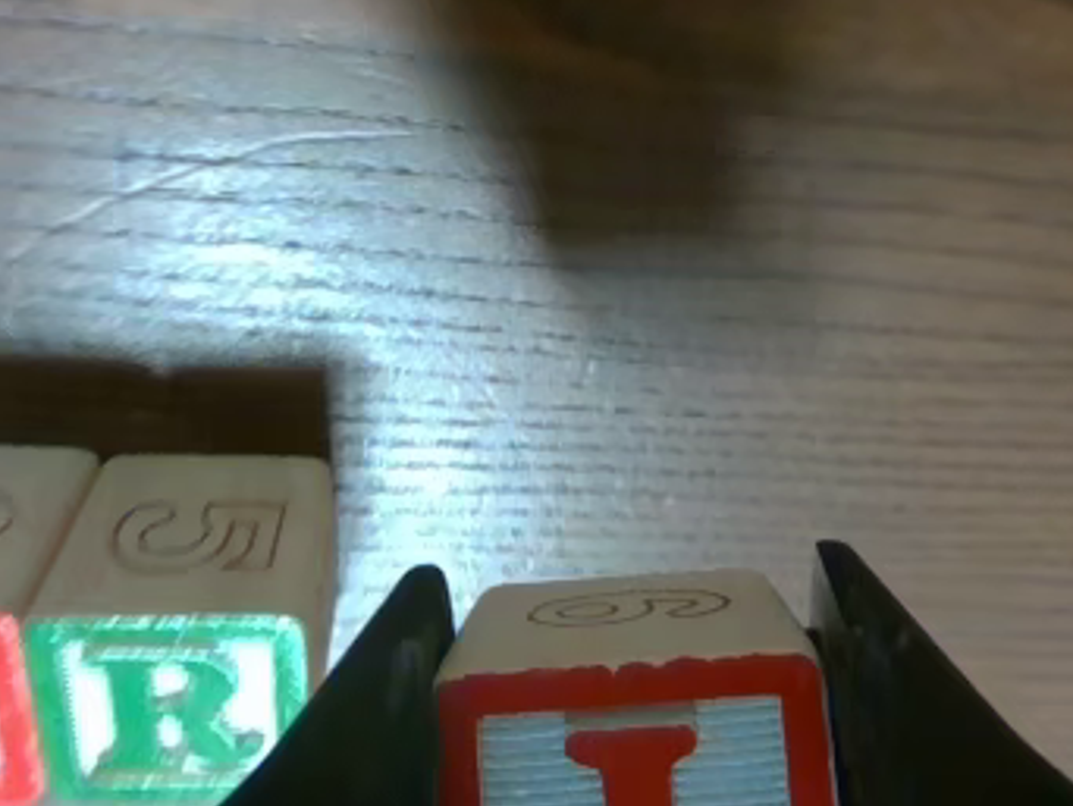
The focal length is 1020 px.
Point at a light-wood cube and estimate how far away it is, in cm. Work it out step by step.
Location: (632, 685)
Edges: (440, 707), (823, 707)
Size in the image = 823 - 440 = 383 px
True size ≈ 2.8 cm
Distance from the camera = focal length × true size / size in the image = 1020 × 2.8 / 383 = 7.5 cm
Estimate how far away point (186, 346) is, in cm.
13.0
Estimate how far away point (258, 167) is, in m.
0.121
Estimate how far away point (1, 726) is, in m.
0.114
